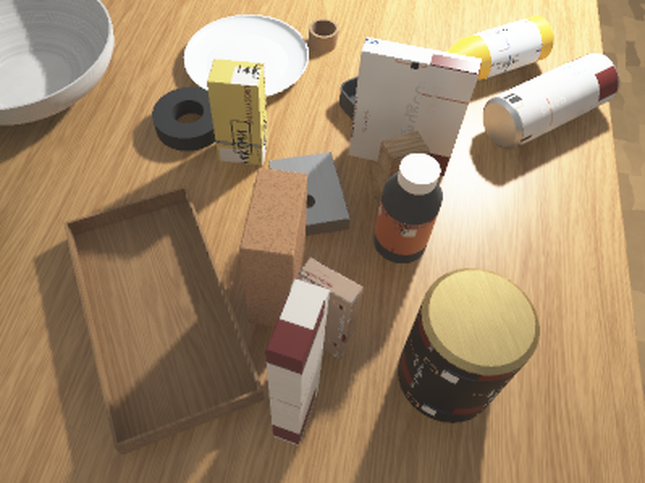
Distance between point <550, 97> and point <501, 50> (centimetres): 8.3
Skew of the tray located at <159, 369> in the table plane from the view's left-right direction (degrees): 67
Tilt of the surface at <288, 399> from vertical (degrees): 0
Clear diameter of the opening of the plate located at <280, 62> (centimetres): 13.3
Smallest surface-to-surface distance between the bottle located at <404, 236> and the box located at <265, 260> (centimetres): 6.3
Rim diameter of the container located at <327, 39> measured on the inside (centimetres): 2.7
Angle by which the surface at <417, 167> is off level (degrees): 0
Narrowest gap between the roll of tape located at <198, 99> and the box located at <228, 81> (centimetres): 0.5
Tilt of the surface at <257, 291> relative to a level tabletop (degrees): 90
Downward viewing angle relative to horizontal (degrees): 57
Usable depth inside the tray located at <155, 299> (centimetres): 1.9
